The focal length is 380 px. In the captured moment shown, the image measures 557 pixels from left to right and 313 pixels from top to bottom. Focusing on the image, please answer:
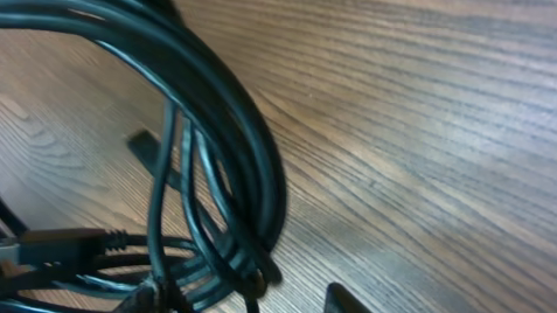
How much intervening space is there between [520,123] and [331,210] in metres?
0.127

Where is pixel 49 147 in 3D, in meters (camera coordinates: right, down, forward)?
(-0.279, -0.011, 0.440)

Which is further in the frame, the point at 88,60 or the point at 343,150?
the point at 88,60

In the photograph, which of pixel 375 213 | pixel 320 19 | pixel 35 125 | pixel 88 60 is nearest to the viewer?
pixel 375 213

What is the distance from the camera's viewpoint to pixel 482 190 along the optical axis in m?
0.235

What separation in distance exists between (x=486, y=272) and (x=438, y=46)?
0.143m

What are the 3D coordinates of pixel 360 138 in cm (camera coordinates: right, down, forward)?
(5.7, -1.3, 27.1)

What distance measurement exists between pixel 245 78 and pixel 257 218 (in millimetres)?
211

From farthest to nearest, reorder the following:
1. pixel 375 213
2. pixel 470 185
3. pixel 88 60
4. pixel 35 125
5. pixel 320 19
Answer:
pixel 35 125
pixel 88 60
pixel 320 19
pixel 375 213
pixel 470 185

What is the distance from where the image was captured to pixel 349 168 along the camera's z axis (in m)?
0.273

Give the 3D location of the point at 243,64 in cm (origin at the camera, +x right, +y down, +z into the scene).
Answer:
(-3.0, -7.7, 31.8)

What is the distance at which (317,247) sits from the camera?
280mm

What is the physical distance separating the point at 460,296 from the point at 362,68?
0.160m

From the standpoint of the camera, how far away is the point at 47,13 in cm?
9.4

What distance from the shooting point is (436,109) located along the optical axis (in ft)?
0.819

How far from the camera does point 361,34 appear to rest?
0.901ft

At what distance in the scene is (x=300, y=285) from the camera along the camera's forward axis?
0.284m

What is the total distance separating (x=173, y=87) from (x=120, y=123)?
0.310 metres

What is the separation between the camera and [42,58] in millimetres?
456

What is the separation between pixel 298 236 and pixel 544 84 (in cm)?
18.1

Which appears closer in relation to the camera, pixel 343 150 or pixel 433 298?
pixel 433 298

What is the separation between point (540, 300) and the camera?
0.220 metres

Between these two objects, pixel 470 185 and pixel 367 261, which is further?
pixel 367 261
